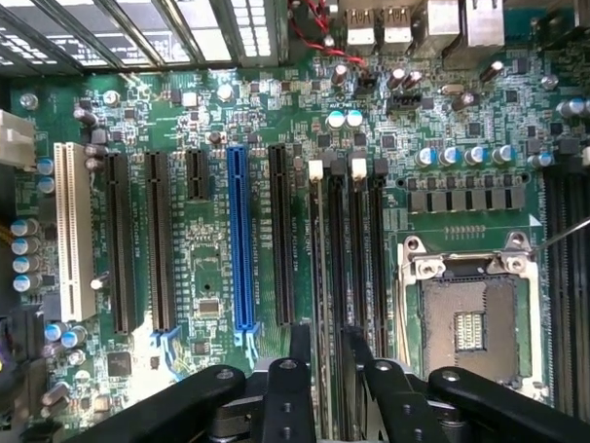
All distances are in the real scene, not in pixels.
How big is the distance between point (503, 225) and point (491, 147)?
4.2 cm

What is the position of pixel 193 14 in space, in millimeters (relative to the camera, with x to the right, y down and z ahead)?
(-39, -80, 147)

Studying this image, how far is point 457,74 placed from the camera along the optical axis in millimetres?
200

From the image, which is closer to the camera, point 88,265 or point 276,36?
point 276,36

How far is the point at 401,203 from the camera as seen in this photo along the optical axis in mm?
199

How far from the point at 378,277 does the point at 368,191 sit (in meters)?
0.04

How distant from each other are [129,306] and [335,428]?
122 mm

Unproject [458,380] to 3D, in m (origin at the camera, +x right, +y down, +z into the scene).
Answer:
(0.043, 0.042, 0.101)

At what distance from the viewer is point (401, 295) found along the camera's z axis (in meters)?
0.19

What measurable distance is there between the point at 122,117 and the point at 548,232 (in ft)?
0.76

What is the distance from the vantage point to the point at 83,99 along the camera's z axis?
19.7 cm

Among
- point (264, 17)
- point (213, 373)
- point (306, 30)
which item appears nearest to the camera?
point (213, 373)

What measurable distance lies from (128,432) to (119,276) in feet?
0.42

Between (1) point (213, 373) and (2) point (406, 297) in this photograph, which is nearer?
(1) point (213, 373)

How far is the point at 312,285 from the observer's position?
197 mm

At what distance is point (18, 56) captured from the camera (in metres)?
0.17

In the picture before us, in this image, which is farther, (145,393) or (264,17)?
(145,393)

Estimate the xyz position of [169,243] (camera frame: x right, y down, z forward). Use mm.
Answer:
(-64, 12, 197)

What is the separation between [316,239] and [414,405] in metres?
0.12

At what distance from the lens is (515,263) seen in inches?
7.71

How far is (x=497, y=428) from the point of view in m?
0.09

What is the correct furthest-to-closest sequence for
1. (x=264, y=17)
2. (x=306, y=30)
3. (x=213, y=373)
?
(x=306, y=30), (x=264, y=17), (x=213, y=373)

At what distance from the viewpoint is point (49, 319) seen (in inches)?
7.56
